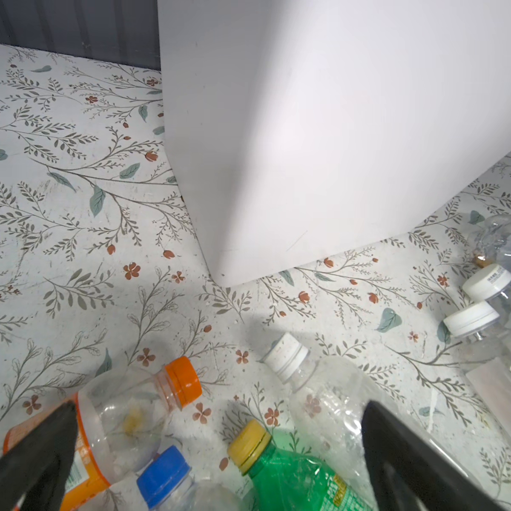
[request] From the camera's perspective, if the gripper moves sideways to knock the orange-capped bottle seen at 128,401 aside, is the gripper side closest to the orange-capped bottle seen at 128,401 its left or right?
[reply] Left
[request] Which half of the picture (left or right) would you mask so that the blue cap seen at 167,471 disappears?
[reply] Left
